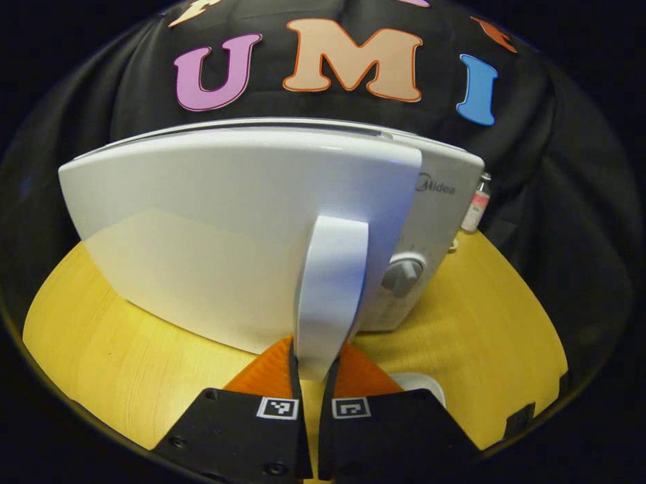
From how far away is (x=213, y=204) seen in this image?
0.308ft

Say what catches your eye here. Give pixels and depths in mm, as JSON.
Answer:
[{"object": "white microwave oven", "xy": [446, 199], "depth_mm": 134}, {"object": "control knob", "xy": [402, 275], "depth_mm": 169}, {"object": "bottle", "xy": [477, 210], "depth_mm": 433}]

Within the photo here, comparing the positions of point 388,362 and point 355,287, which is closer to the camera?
point 355,287

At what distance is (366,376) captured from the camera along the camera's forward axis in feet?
0.29

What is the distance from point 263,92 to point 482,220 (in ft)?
2.67

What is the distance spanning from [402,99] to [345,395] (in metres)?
0.62

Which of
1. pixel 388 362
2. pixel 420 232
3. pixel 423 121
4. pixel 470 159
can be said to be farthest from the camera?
pixel 423 121

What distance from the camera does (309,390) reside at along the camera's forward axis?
17.7 cm

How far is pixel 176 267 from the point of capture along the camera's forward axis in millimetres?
128

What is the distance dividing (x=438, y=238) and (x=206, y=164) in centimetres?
16.3

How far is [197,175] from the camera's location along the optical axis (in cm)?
8.5

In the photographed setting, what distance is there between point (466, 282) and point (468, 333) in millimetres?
126

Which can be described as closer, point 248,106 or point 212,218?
point 212,218

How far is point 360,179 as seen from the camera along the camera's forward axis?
7.9cm

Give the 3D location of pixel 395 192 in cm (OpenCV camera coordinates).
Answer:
(2.8, -2.2, 8.1)

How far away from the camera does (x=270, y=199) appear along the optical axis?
0.09 metres

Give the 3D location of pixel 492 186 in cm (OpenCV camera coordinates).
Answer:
(54.5, -20.3, 52.7)

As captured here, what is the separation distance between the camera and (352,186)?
0.08 metres
